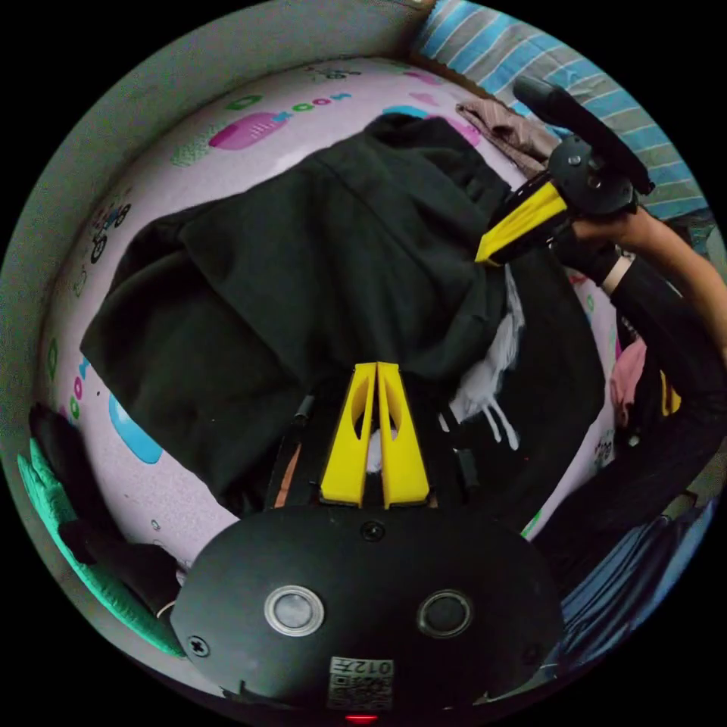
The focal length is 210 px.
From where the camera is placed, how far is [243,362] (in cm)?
17.8

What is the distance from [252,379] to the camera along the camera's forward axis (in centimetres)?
18.2

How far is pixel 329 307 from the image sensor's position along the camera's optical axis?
16.8cm

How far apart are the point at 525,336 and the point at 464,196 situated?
214 millimetres

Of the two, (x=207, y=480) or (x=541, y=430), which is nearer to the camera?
(x=207, y=480)

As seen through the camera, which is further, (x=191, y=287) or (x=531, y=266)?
(x=531, y=266)

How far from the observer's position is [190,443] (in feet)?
0.541

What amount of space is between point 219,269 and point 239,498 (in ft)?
0.772

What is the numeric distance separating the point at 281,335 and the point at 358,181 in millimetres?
184

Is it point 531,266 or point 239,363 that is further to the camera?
point 531,266

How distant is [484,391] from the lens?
0.252 m

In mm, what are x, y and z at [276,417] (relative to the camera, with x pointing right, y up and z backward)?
(-86, -46, -191)

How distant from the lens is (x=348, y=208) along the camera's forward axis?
0.175 m

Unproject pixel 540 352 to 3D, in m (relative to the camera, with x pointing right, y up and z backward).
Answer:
(0.276, 0.027, -0.268)

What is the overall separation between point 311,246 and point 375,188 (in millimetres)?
103

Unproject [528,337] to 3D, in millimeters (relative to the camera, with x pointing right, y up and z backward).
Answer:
(247, 49, -264)

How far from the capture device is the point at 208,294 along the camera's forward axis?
0.162 m

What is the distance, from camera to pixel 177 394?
159 mm

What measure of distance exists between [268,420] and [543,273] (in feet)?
1.517

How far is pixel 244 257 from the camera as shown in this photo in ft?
0.508

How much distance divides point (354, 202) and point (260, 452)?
0.879 ft
